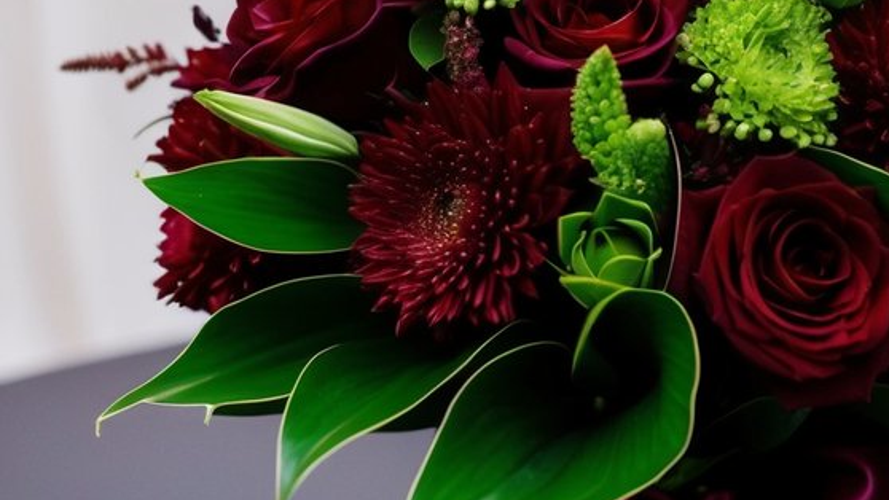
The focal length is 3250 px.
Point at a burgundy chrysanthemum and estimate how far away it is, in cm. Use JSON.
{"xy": [461, 203], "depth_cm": 98.9}
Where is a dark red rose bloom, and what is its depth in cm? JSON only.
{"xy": [806, 281], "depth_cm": 97.1}
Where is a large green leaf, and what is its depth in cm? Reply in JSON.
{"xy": [555, 435], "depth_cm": 99.5}
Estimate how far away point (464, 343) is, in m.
1.011
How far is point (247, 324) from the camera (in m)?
1.020
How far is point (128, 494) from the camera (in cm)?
148.5
